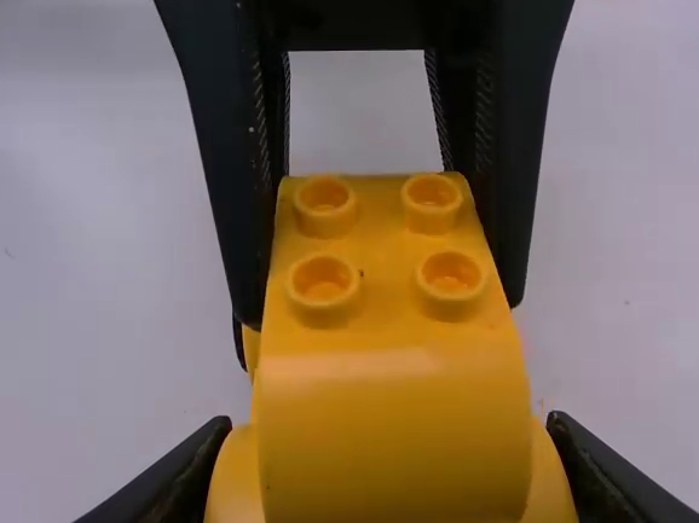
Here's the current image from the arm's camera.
wrist frame vert delta from the tool axis to the yellow block near column 391, row 400: Up: 3 cm
depth to the yellow block near column 391, row 400: 6 cm
